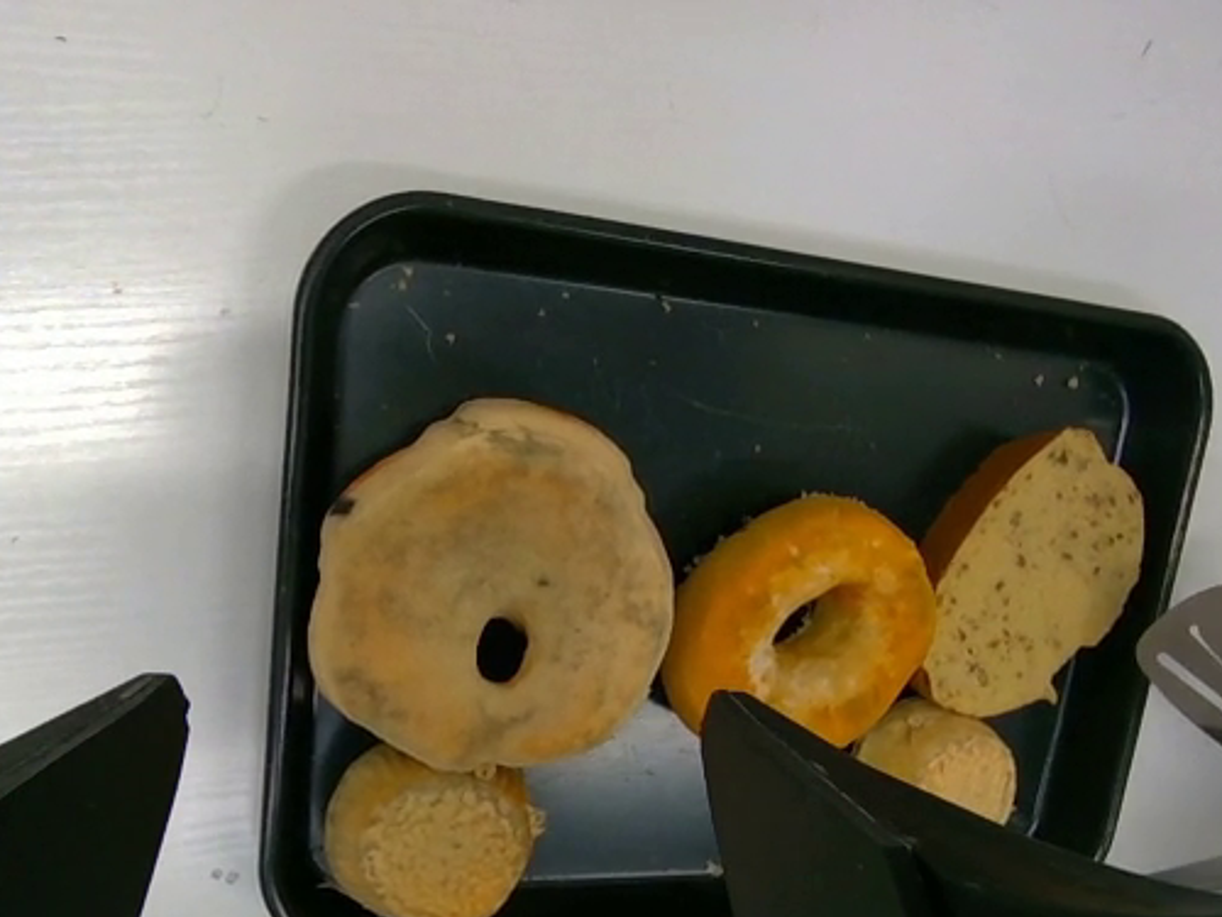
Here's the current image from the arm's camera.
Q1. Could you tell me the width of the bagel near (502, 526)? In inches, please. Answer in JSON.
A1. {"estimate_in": 4.0}

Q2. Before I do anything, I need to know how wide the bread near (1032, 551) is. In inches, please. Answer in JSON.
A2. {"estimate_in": 4.3}

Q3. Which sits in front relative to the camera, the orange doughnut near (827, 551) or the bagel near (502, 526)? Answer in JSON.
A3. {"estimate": "bagel"}

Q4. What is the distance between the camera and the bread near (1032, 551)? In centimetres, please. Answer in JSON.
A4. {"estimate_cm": 34.7}

